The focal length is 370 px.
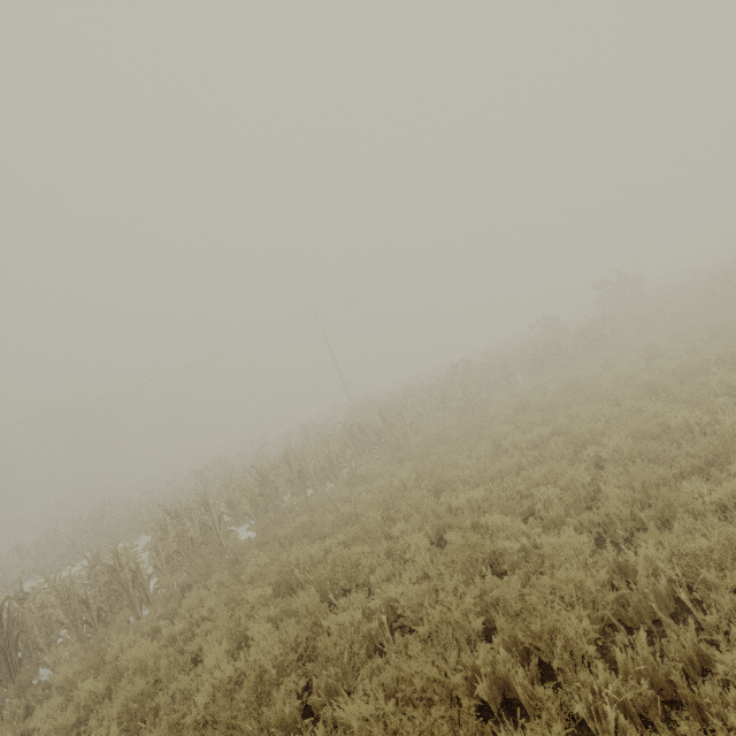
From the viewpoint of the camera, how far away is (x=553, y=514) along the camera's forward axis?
5539mm

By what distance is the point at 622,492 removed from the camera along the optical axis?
5488 mm

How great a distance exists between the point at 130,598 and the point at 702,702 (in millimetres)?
9871

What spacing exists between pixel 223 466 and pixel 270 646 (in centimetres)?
1783

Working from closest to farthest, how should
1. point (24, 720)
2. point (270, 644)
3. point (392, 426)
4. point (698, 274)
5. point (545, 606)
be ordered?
point (545, 606)
point (270, 644)
point (24, 720)
point (392, 426)
point (698, 274)

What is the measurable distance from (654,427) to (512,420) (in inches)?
161

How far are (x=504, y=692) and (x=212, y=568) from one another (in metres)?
7.19

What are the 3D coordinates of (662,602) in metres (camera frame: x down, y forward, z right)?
(2.28, 3.59, 2.88)

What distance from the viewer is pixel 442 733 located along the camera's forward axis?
2.68 metres

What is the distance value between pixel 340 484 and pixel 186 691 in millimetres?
7175

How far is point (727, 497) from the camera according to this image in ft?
14.2

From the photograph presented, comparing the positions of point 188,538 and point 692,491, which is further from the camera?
point 188,538

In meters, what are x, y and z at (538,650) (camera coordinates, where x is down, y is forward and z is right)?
(2.88, 3.75, 1.74)

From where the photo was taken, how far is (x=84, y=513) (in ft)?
101

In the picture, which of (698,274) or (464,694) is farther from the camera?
(698,274)

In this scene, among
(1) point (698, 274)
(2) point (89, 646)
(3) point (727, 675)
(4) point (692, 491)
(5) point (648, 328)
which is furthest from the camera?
(1) point (698, 274)

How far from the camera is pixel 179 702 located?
4.70 meters

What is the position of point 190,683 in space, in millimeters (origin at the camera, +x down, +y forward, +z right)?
(4175, 4867, -2350)

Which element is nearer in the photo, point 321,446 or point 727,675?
point 727,675

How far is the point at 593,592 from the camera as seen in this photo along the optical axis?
3.54m
